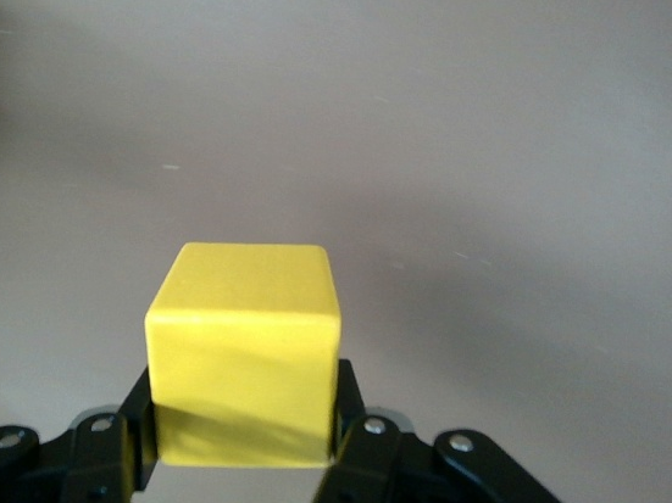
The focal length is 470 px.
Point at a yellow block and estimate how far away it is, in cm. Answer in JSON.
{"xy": [245, 318], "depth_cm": 12.4}
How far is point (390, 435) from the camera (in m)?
0.111
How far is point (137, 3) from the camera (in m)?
0.381
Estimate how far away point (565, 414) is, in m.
0.429
